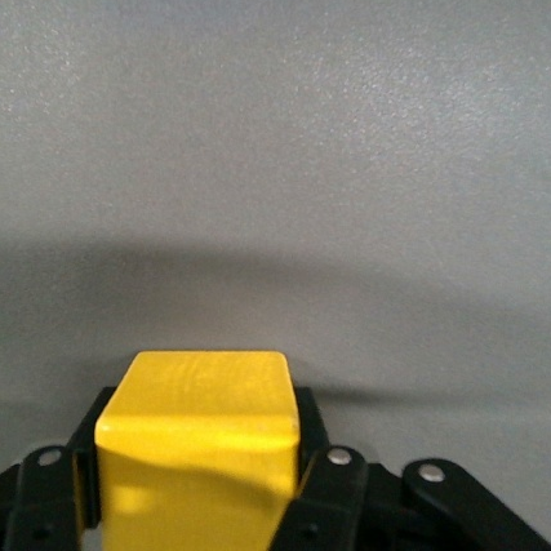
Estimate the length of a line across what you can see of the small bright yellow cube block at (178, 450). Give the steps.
Physical size ≈ 4.8 cm
Endpoints: (98, 450), (296, 450)
Apparent size = 296 - 98 = 198 px
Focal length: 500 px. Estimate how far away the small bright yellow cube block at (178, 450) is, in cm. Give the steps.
Depth = focal length · physical size / apparent size = 500 · 4.8 / 198 = 12.1 cm
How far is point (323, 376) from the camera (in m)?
0.168
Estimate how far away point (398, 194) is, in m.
0.161
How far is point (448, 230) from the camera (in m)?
0.162
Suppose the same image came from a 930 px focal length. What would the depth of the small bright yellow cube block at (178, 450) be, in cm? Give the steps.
Depth = focal length · physical size / apparent size = 930 · 4.8 / 198 = 22.5 cm
